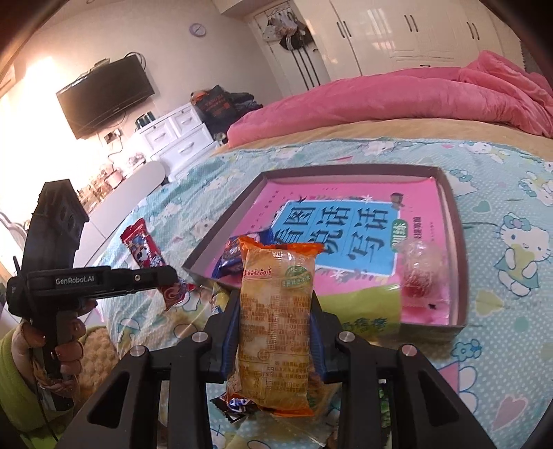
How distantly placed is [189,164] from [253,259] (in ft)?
5.05

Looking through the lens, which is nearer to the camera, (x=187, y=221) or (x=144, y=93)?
(x=187, y=221)

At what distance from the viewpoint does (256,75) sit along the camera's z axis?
7.510 ft

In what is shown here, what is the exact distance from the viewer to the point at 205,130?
148.3cm

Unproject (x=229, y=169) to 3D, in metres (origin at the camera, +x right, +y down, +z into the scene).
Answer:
(-0.122, -0.196, 0.543)

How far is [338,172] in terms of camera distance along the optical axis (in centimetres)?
30.7

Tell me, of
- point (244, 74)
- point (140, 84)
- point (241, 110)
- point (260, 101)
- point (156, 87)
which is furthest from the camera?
point (260, 101)

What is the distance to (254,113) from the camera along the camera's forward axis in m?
0.83

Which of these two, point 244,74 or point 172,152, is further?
point 244,74

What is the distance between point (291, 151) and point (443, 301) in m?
0.45

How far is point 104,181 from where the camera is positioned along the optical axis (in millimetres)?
1097

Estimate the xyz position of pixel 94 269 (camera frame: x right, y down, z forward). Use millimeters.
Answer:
(-128, 20, 109)

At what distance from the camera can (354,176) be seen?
0.968ft

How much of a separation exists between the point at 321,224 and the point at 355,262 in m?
0.07

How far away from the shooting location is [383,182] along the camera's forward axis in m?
0.27

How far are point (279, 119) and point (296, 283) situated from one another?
64.9 cm

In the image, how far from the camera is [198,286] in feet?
0.88

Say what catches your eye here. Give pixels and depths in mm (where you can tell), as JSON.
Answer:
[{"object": "pink quilt", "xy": [397, 100], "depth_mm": 421}, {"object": "green packet", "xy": [363, 307], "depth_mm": 124}, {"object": "clear-wrapped red candy", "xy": [420, 273]}, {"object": "orange-edged bread packet", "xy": [277, 325], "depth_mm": 96}]
